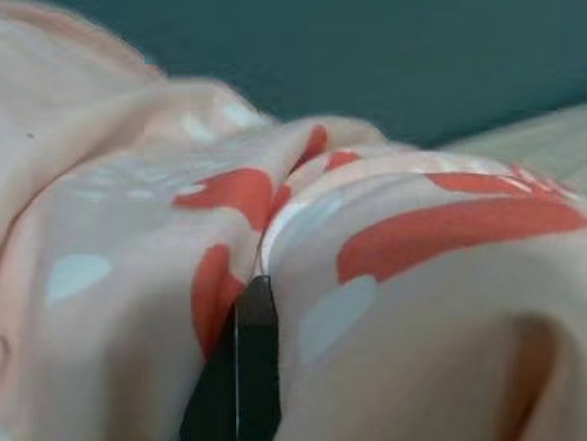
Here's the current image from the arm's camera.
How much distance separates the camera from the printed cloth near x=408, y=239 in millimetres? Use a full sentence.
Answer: From the lens, the printed cloth near x=408, y=239 is about 74 mm away.
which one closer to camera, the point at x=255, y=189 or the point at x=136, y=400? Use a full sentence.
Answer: Measured from the camera, the closer of the point at x=255, y=189 and the point at x=136, y=400 is the point at x=136, y=400.
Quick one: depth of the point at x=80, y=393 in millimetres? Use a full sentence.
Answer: The depth of the point at x=80, y=393 is 72 mm.
